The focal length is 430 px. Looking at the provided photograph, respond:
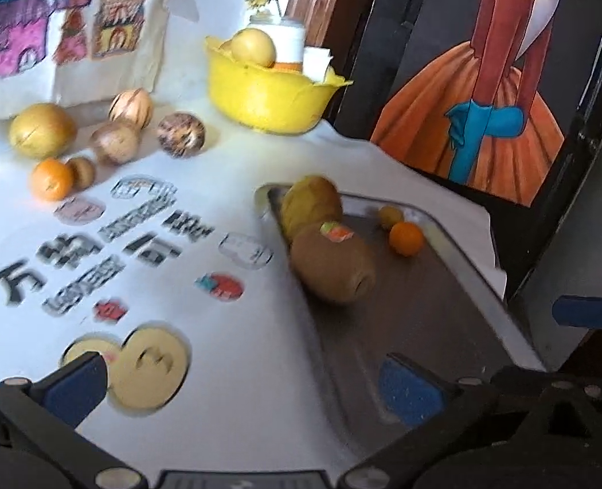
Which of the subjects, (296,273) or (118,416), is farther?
(296,273)

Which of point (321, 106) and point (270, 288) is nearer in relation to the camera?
point (270, 288)

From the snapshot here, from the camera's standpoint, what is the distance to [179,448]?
169mm

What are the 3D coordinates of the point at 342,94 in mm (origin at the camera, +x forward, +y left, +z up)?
(874, -95, 320)

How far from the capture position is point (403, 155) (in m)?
0.988

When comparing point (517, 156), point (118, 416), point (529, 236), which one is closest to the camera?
point (118, 416)

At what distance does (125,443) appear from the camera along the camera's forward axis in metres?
0.160

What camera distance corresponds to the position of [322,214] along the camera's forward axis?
1.079 ft

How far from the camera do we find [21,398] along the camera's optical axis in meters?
0.072

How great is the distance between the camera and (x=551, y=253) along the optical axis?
1459 mm

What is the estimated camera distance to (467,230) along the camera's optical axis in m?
0.530

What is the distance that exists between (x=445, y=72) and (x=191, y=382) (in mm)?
914

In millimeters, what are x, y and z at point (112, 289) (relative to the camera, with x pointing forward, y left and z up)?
(236, 112, -27)

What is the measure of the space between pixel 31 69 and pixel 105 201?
0.153 meters

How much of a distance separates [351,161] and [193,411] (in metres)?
0.458

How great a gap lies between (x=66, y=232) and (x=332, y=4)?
55.3 centimetres

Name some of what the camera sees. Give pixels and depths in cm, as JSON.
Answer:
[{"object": "small orange", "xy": [51, 180], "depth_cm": 27.2}, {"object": "metal tray", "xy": [440, 315], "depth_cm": 32.9}, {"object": "yellow bowl", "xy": [268, 97], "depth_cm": 51.5}]

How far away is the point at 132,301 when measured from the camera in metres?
0.234
